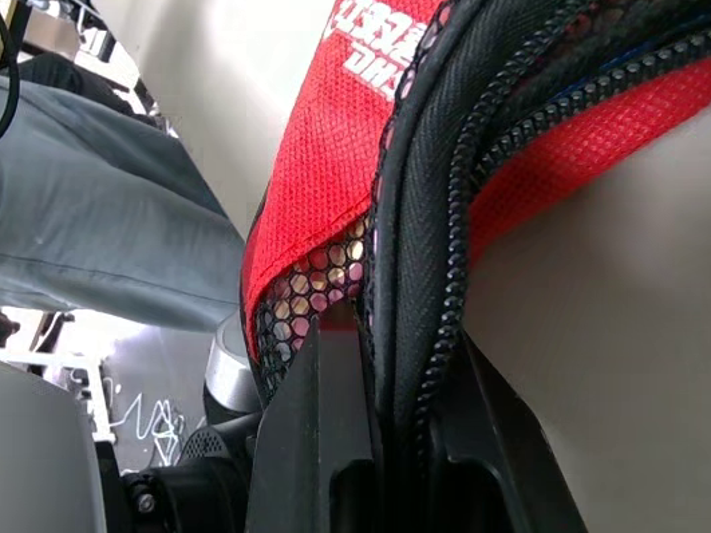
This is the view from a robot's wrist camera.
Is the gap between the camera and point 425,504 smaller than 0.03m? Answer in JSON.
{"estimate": false}
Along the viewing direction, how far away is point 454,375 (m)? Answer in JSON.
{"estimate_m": 0.069}
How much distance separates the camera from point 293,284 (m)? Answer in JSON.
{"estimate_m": 0.101}
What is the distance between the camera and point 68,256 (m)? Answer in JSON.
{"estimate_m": 0.667}
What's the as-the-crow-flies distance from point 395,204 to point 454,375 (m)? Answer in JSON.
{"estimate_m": 0.023}
